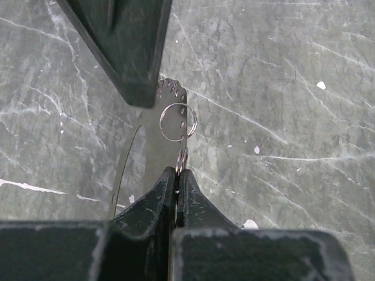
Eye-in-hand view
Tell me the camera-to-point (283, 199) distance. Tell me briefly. Seen from the camera, point (283, 199) lies at a depth of 276mm.
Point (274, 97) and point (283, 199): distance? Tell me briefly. As the crow flies, point (274, 97) to point (283, 199) is 114mm.
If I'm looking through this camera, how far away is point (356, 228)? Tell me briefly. Seen from the camera, point (356, 228) lies at a depth of 259mm.
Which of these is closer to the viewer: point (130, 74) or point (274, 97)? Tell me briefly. Between point (274, 97) and point (130, 74), the nearer to the camera turns out to be point (130, 74).
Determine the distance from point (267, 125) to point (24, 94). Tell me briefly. A straight line from point (267, 125) to point (24, 94) would be 305mm long.
